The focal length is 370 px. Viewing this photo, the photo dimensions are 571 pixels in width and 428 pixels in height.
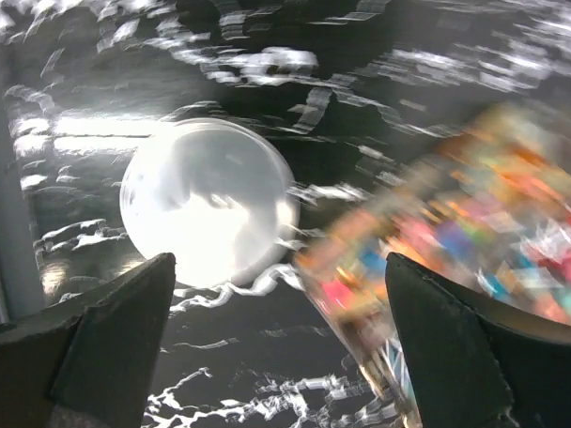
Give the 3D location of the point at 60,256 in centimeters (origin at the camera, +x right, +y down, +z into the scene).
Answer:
(-17.3, 3.3, 27.9)

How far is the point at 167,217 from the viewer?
0.594 feet

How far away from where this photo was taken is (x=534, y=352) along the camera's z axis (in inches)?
2.45

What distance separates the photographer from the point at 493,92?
304mm

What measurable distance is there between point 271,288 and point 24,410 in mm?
259

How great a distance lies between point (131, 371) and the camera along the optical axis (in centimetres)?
10.8

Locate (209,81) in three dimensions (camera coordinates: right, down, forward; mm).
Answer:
(-54, -95, 263)

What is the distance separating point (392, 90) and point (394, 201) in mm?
89

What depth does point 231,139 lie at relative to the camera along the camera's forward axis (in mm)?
177

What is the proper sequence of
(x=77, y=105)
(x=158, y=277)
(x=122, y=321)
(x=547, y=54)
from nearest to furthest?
(x=122, y=321), (x=158, y=277), (x=77, y=105), (x=547, y=54)

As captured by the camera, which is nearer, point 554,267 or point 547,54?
point 547,54

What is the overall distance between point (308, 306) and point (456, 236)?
0.142 metres

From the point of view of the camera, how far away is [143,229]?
0.597 feet

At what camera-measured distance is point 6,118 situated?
0.248 metres

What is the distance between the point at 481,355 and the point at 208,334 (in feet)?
0.906

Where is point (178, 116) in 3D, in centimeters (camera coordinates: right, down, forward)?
(-7.7, -7.1, 26.6)

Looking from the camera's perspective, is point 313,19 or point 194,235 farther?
point 313,19

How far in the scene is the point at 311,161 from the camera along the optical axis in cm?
29.3

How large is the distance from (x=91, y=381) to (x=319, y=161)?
0.236 meters

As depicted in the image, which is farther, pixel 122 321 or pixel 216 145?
pixel 216 145

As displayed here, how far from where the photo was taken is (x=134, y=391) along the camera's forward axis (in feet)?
0.362

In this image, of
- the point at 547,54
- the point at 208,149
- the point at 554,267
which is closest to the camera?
the point at 208,149
